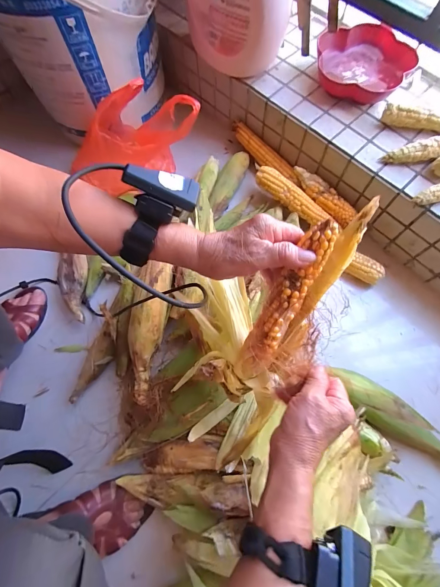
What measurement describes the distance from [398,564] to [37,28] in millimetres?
938

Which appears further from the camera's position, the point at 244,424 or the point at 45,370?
the point at 45,370

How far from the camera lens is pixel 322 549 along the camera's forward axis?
8.40 inches

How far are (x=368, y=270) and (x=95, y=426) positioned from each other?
0.562 metres

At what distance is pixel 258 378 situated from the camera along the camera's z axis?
380 millimetres

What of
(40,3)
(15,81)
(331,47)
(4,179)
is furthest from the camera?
(15,81)

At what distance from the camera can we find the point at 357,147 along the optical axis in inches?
19.60

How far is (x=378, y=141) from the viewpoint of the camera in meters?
0.504

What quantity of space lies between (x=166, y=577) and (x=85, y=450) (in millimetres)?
217

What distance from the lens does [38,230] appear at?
0.798 feet

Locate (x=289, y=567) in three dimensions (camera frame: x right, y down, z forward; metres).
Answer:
(0.049, 0.196, 0.203)

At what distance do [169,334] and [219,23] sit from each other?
1.796 ft

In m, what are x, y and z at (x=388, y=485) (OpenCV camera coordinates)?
(0.267, 0.305, 0.450)

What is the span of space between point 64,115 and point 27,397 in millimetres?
561

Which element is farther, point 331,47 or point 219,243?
point 331,47

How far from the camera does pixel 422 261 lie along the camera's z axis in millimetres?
529

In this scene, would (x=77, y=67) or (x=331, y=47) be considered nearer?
(x=77, y=67)

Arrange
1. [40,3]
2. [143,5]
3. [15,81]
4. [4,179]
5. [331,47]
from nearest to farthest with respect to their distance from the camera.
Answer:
[4,179] < [40,3] < [143,5] < [331,47] < [15,81]

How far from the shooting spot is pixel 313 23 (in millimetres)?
615

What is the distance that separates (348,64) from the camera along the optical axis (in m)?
0.559

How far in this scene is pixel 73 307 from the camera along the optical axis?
0.514 metres

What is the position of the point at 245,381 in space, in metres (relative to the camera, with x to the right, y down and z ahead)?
(0.033, 0.115, 0.367)

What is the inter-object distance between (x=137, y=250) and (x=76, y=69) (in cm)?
45.0
